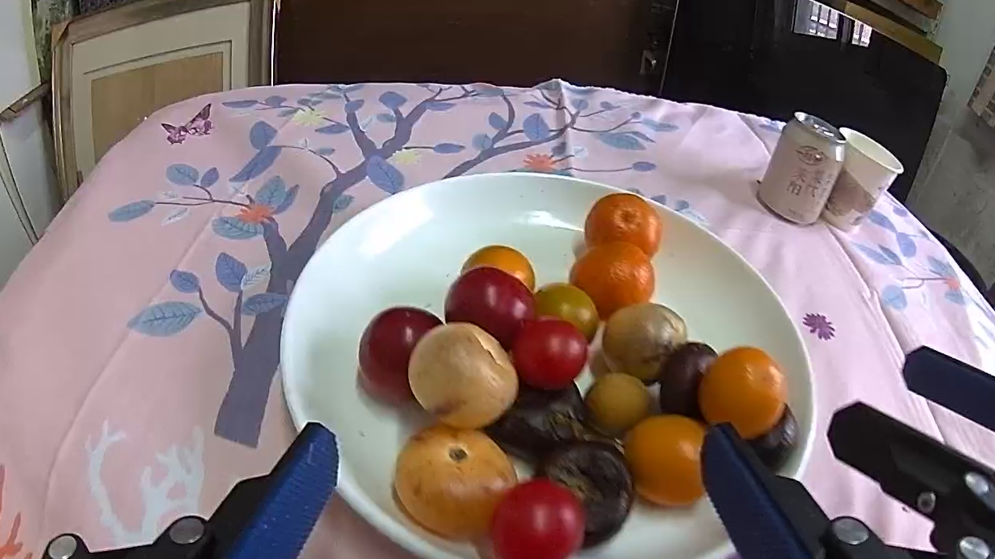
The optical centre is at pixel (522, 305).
(1) Give the paper cup's coordinates in the camera frame, in cm, with axes x right, y up, z backward.
Solution: (31.7, 11.6, -35.1)
